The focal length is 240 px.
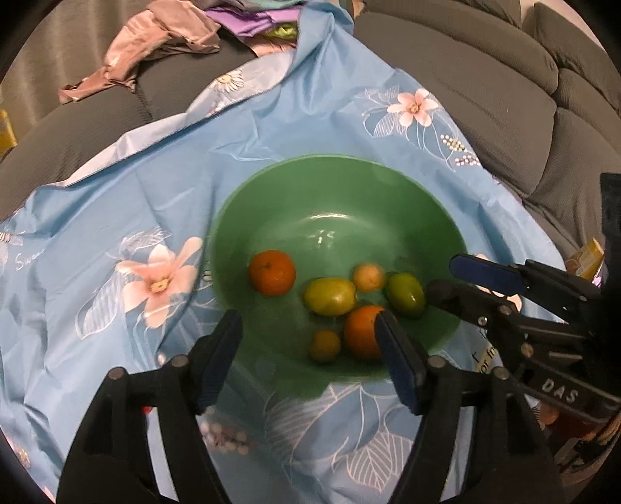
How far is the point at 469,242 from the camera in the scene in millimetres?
281

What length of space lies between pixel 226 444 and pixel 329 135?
47.7 cm

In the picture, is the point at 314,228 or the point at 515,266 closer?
the point at 515,266

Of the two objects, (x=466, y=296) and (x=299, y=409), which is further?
(x=299, y=409)

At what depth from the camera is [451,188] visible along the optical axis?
0.328m

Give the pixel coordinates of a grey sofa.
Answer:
(485, 78)

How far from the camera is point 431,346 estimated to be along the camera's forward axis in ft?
0.420

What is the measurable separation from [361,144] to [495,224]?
0.274 m

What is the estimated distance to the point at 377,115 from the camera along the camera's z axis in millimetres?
436

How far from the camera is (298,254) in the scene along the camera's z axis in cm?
23.9

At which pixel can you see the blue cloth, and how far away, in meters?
(155, 175), 0.311 meters

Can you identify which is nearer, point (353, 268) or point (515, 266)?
point (515, 266)

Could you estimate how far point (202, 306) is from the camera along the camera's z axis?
0.205 m

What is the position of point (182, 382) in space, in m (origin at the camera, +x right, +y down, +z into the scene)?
(-0.043, 0.043, 0.062)

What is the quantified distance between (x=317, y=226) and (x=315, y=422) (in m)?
0.193

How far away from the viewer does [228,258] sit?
17.6cm

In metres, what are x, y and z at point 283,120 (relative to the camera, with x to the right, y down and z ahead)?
(-0.056, -0.263, 0.416)

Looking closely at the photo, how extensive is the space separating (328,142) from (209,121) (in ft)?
0.793

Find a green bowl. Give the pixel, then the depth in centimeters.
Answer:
(272, 202), 22.3 centimeters

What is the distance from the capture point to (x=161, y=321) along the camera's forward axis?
0.161 metres
